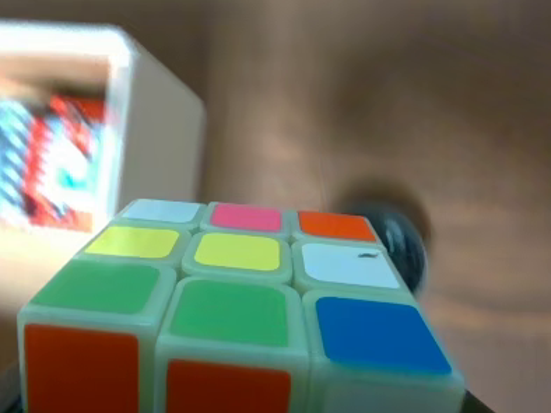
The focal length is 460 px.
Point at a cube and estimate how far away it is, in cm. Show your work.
Position in the image: (231, 349)
Edge pixels: (155, 361), (307, 366)
Apparent size = sqrt((307 - 155)**2 + (366 - 361)**2) = 152 px
True size ~ 1.9 cm
Distance = focal length * true size / apparent size = 460 * 1.9 / 152 = 5.8 cm
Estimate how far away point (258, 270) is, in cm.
7.7
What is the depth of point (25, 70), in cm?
20.7
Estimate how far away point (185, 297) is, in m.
0.068
